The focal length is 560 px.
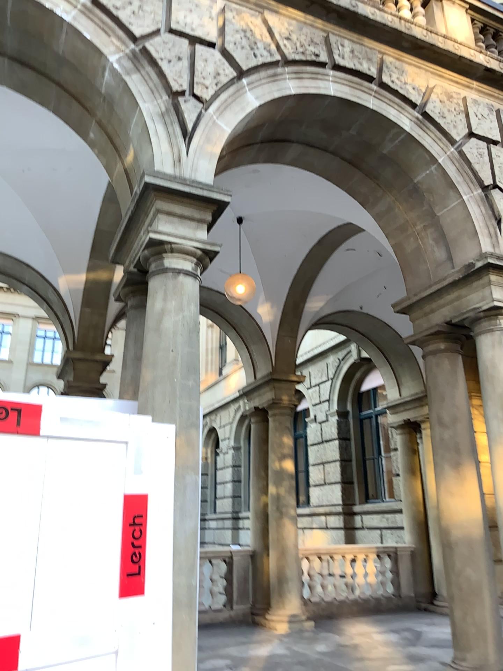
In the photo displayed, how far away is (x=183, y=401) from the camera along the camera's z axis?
3.37m

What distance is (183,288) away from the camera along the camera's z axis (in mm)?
3652

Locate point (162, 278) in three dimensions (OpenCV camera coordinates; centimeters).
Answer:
(-60, -34, 379)

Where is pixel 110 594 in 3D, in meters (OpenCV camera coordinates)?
(-0.69, 1.31, 2.74)

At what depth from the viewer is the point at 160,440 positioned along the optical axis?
3092 mm

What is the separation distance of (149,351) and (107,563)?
4.22 feet

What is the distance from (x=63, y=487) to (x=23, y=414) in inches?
15.8

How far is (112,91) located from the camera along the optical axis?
4105 mm

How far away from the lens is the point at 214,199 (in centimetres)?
383

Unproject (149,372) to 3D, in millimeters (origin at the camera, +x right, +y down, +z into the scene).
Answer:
(-631, 273, 3482)

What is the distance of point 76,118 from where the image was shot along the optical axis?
469 centimetres

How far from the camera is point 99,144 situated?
4742 mm

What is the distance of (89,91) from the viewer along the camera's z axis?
4.37 meters

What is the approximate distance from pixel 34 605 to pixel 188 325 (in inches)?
69.4

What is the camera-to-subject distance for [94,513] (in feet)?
9.12
